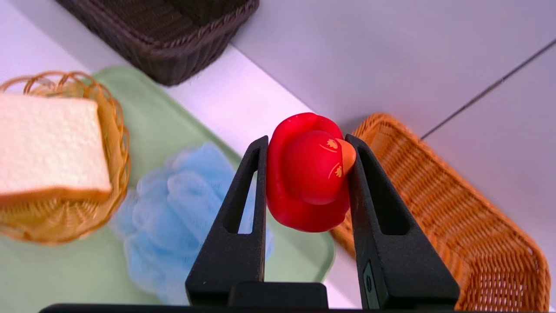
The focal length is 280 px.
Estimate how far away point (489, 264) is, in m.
0.387
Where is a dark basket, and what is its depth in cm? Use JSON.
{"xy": [153, 28], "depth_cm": 42.5}
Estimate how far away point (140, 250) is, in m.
0.220
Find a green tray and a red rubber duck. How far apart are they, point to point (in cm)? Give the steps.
Green tray: at (74, 272), depth ≈ 25.8 cm
Red rubber duck: at (309, 158), depth ≈ 10.0 cm
Gap in the image plane ≈ 22.7 cm
Depth gap = 25.8 - 10.0 = 15.8 cm
Distance = √(gap in the image plane² + depth gap²) = √(22.7² + 15.8²) = 27.7 cm
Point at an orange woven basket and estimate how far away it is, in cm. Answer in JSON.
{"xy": [493, 258], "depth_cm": 38.5}
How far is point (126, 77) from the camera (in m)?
0.373
